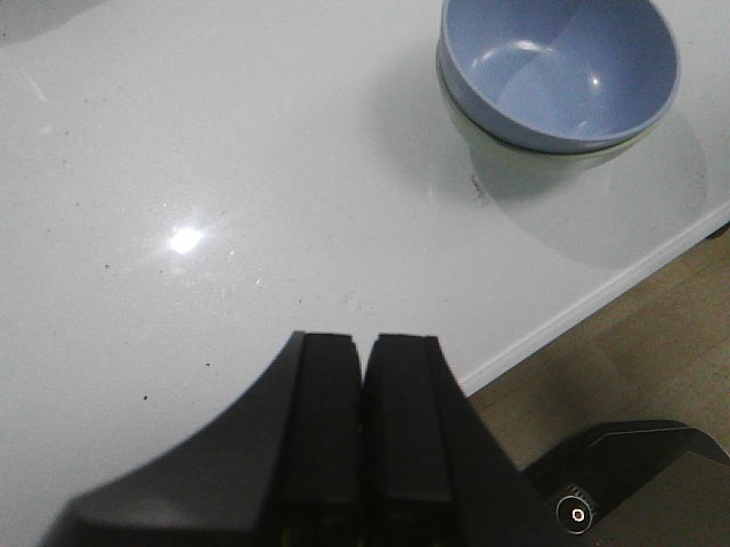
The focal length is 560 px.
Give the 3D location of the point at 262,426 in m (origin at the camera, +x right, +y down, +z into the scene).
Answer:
(-0.015, 0.025, 0.080)

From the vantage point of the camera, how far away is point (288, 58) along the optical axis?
15.94 inches

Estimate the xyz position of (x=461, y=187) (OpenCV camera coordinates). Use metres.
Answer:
(0.061, -0.039, 0.355)

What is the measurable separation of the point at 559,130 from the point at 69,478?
344 mm

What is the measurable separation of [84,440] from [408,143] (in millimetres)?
260

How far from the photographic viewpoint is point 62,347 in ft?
1.085

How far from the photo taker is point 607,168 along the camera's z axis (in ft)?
1.163

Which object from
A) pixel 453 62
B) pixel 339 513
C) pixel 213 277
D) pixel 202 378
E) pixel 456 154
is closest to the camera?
pixel 339 513

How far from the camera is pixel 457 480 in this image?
0.074 m

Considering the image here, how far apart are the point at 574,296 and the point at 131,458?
26.1 cm

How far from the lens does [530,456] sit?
90.9 centimetres

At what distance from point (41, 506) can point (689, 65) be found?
477 mm

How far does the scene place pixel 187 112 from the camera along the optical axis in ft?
1.284

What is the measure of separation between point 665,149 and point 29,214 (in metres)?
0.411

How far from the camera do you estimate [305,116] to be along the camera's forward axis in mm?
383

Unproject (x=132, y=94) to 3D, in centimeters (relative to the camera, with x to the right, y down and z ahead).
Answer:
(-16.6, -11.0, 40.1)

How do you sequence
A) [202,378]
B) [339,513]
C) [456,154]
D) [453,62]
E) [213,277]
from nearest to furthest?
[339,513], [453,62], [202,378], [213,277], [456,154]

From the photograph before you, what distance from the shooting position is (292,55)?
406 millimetres

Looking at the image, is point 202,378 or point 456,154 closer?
point 202,378

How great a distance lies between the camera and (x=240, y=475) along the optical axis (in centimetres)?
6.9

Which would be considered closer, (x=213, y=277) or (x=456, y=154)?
(x=213, y=277)

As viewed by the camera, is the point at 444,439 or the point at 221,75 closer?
the point at 444,439

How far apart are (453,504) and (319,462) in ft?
0.062
